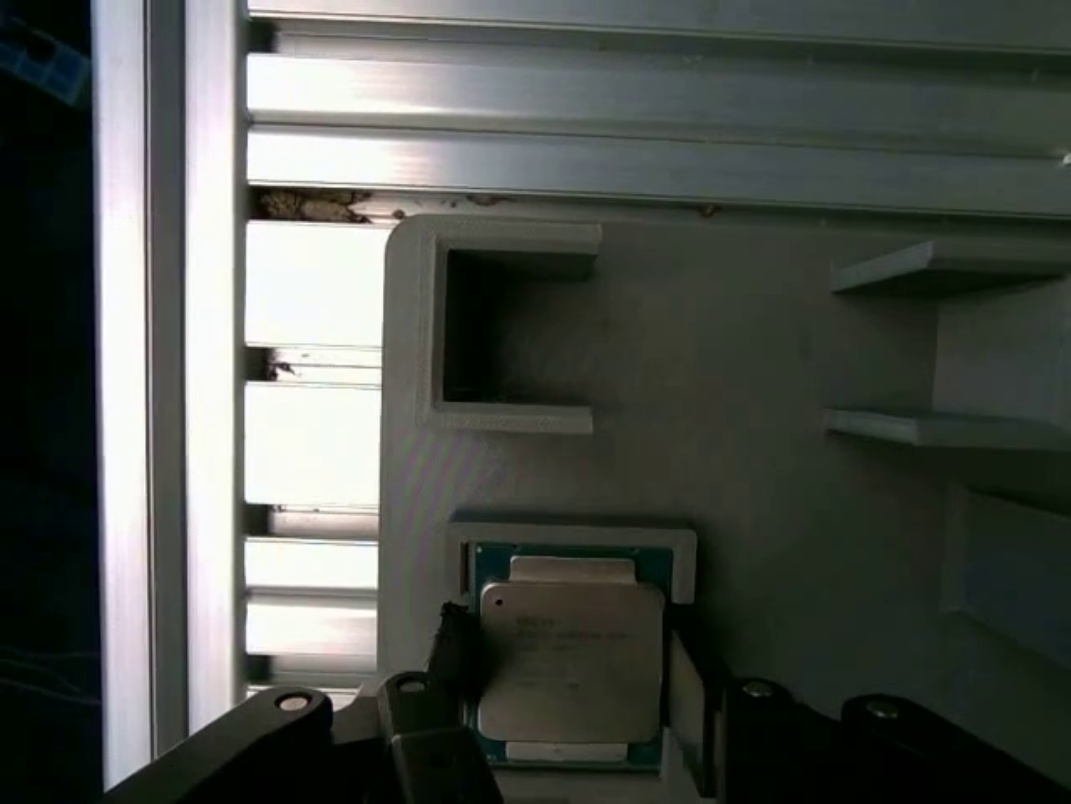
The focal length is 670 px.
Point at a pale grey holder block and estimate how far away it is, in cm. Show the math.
Pixel: (466, 258)
Opposite edges: (487, 429), (494, 220)
Span in pixels = √((494 - 487)² + (429 - 220)²) = 209 px
Real span ≈ 3.9 cm
Depth = focal length × real span / span in pixels = 670 × 3.9 / 209 = 12.5 cm
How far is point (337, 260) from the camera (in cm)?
16.5
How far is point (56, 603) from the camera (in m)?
1.014
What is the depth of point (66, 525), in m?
1.000
